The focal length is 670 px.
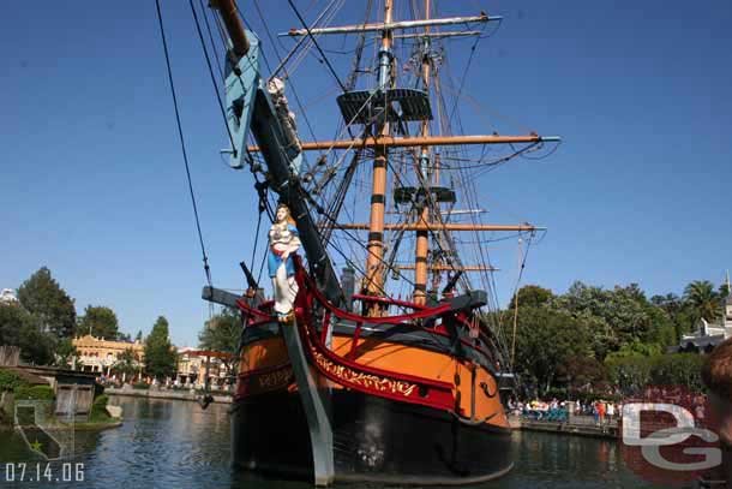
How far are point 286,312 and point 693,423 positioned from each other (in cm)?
880

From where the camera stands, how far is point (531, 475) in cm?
2009

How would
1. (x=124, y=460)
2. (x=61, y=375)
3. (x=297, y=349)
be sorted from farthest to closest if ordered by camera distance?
(x=61, y=375)
(x=124, y=460)
(x=297, y=349)

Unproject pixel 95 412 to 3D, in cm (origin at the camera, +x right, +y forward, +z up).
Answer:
(-1142, 2839, -709)

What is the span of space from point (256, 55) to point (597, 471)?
57.8 feet

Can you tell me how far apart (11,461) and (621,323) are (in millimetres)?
53163

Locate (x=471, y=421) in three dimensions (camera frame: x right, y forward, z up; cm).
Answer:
(234, 1498, -393)

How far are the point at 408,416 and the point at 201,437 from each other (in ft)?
54.8

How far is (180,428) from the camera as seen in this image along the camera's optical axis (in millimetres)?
32219

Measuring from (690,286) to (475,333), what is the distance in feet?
202

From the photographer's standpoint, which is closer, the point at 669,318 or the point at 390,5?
the point at 390,5

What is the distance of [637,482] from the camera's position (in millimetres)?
18422

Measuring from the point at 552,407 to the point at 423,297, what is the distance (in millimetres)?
21040

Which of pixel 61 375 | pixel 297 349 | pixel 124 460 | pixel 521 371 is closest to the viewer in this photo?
pixel 297 349

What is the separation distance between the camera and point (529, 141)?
2028 cm

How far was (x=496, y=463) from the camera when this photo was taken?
1712cm

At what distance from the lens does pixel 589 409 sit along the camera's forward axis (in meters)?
43.5

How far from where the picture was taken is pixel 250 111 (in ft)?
33.8

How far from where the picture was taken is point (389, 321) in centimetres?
1371

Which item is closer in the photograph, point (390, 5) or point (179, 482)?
point (179, 482)

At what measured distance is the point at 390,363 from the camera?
13625mm

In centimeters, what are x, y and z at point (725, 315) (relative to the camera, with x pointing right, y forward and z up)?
(2281, 4269, -449)
